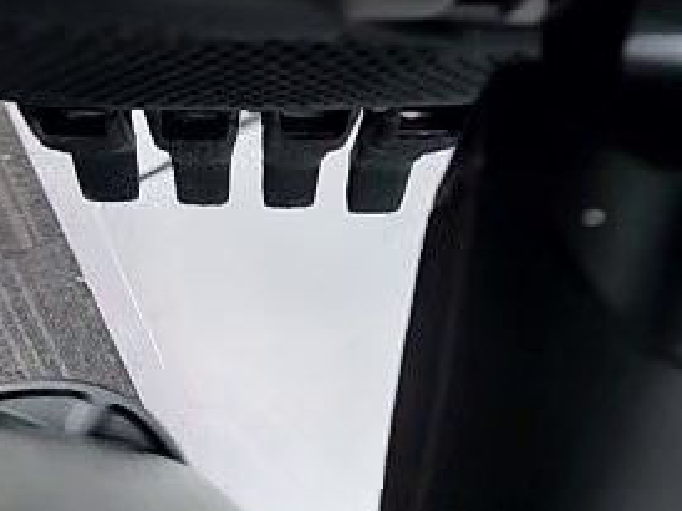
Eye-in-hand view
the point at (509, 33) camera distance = 6.3 cm
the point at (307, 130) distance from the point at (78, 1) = 5.6 cm
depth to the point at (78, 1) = 6.0 cm
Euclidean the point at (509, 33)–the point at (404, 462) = 3.5 cm
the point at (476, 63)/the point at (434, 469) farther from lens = The point at (476, 63)
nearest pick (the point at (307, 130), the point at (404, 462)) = The point at (404, 462)
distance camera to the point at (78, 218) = 53.6 cm
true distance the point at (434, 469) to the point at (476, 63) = 3.8 cm
